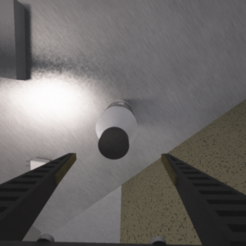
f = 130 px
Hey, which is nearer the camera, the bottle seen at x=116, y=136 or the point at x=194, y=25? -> The bottle seen at x=116, y=136.
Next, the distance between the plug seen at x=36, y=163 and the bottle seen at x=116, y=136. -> 11.4 inches.
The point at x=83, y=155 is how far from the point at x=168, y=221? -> 19.8 inches.
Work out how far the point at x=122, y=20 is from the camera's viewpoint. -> 9.8 inches.
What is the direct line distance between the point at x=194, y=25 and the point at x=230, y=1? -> 2.8 inches.
